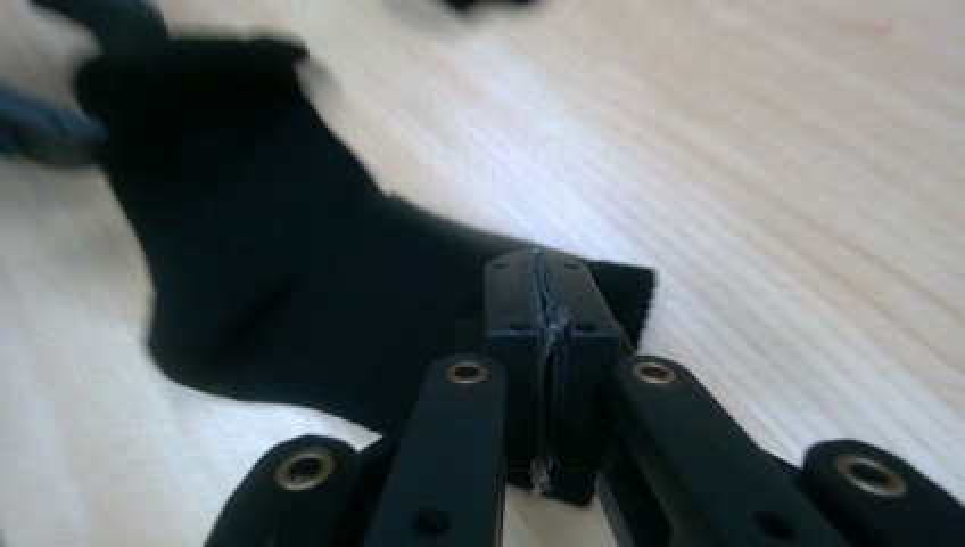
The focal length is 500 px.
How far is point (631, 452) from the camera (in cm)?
6.9
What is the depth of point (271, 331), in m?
0.16
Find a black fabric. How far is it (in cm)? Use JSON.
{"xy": [319, 281], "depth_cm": 16.3}
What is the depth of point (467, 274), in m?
0.16
